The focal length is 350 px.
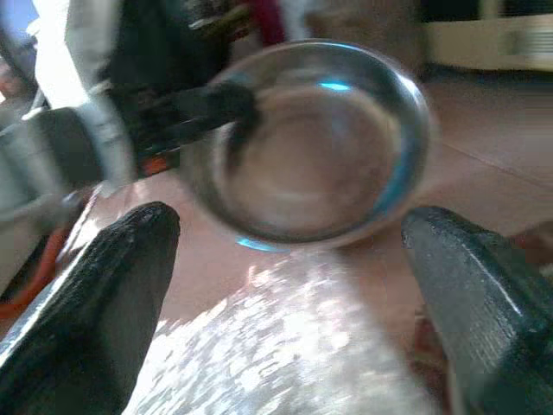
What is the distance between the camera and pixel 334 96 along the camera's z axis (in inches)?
9.82

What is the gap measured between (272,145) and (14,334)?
0.214 m

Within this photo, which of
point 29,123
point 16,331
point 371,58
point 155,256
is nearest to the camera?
point 16,331

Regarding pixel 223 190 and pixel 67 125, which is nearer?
pixel 67 125

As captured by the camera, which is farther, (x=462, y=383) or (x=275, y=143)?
(x=275, y=143)

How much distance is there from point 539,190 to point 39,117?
26.9cm

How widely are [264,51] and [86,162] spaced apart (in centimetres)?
14.2

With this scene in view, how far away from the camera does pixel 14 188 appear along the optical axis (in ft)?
0.541

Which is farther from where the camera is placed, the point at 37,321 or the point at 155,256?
the point at 155,256

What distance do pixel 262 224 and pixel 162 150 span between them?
0.256 ft

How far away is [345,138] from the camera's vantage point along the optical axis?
9.67 inches

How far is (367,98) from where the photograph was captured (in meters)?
0.238

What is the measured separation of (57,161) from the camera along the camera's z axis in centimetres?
17.1

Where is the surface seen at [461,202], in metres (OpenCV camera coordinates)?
(0.114, 0.000, 0.209)

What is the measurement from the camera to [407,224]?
0.096 meters

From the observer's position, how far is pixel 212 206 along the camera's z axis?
227mm

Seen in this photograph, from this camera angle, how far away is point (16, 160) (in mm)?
162

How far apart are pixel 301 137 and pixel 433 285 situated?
0.609ft

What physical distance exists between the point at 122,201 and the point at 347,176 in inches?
11.34

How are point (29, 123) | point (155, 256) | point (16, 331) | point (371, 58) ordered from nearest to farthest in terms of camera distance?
point (16, 331)
point (155, 256)
point (29, 123)
point (371, 58)

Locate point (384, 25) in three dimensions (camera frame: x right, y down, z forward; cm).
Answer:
(11.2, -18.4, 35.7)

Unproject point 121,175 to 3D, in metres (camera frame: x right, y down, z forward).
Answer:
(-0.083, -0.015, 0.185)

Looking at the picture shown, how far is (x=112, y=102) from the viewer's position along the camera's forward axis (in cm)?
17.3
